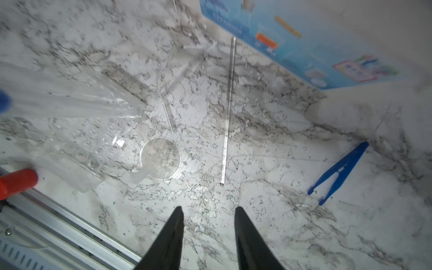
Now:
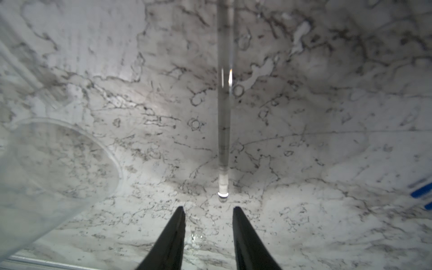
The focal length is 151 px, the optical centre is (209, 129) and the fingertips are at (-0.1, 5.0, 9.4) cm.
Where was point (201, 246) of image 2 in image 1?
[205, 229]
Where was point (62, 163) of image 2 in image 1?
[159, 156]
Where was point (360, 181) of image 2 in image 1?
[283, 184]
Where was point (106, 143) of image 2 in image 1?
[180, 149]
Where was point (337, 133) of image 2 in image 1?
[265, 156]
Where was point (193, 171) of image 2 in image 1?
[210, 167]
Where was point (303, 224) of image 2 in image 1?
[263, 214]
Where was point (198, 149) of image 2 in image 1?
[214, 156]
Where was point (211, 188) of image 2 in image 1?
[216, 179]
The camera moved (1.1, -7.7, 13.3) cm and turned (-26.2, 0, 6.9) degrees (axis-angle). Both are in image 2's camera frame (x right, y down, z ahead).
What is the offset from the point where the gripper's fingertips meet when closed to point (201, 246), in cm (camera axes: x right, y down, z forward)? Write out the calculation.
Same point in image 1: (205, 229)
Lens distortion: small
With the camera's turn undone = (205, 229) rotated by (26.2, 0, -6.9) degrees = (212, 148)
Parallax in y = 148 - 246 = -98 px
Pixels from centre = 148 - 129 = 19 px
Depth = (focal length × move down - pixels from centre × move ahead) / parallax = (151 × (-7.7) - 19 × 13.3) / (-98) = (-1162.7 - 252.7) / (-98) = -1415.4 / (-98) = 14.4 cm
Right of the camera ≈ -0.7 cm
Down from the camera ≈ 10.5 cm
Offset = (right, down, depth) - fingertips = (-0.7, 10.5, 14.4) - (-0.1, 5.0, 9.4) = (-0.6, 5.5, 5.0) cm
Would closing now pinch that exact spot? no
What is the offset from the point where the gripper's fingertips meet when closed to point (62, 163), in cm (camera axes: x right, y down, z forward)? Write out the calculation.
Same point in image 1: (159, 156)
Lens distortion: small
With the camera's turn undone = (159, 156) rotated by (26.2, 0, -6.9) degrees = (158, 92)
Parallax in x = 158 - 62 = 96 px
Pixels from centre = 158 - 209 = -51 px
Depth = (focal length × move right - pixels from centre × move ahead) / parallax = (151 × 1.1 - (-51) × 13.3) / 96 = (166.1 - (-678.3)) / 96 = 844.4 / 96 = 8.8 cm
Right of the camera ≈ -8.6 cm
Down from the camera ≈ 1.8 cm
Offset = (right, down, depth) - fingertips = (-8.6, 1.8, 8.8) - (-0.1, 5.0, 9.4) = (-8.5, -3.2, -0.6) cm
Would closing now pinch that exact spot? no
